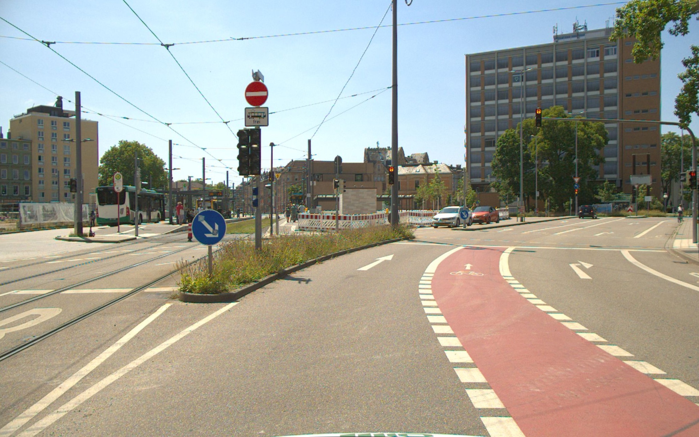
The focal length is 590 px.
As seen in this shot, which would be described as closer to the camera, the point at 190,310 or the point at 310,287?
the point at 190,310

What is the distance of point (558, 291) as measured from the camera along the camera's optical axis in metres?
11.3

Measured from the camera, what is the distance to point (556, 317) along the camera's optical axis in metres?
8.60

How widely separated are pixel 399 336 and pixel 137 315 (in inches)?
153

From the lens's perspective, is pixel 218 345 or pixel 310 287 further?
pixel 310 287

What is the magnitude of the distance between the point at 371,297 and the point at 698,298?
6107 millimetres

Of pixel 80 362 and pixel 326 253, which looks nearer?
pixel 80 362

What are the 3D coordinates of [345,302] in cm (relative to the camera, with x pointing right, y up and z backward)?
(-17, -138, -977)

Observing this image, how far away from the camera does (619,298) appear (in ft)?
34.9

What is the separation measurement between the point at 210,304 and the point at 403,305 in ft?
10.5

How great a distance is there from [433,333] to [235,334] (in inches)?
97.4

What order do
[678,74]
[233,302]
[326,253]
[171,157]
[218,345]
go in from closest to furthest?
[218,345] → [233,302] → [326,253] → [678,74] → [171,157]

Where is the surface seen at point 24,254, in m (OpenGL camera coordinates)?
(-12.16, -1.36, -21.61)

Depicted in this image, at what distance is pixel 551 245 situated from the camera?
2430 cm

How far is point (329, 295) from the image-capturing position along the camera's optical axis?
10.4 metres

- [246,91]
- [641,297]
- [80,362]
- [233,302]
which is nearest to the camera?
[80,362]

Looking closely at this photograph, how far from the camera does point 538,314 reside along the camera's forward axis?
28.9 feet

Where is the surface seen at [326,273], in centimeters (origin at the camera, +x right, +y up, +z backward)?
(-68, -132, -1396)

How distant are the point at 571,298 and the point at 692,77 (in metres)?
15.2

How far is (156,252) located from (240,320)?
48.0 ft

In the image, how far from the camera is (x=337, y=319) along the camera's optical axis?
324 inches

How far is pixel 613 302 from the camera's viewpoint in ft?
33.3

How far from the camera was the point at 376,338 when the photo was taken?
7.12 meters
